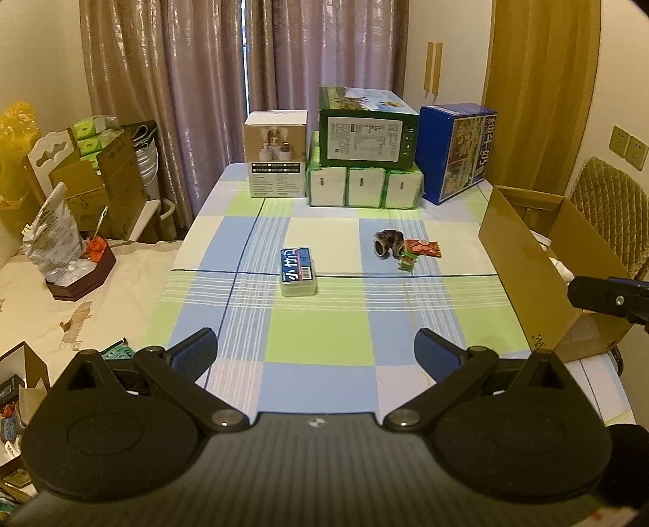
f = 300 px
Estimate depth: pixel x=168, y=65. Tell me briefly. About 48.3 inches.
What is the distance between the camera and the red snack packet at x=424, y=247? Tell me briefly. Its depth is about 21.8 inches.
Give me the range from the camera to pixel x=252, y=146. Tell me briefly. Approximately 24.4 inches.
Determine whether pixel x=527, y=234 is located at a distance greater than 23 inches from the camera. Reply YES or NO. NO.
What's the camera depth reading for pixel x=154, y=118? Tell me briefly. Close to 54.2 inches.
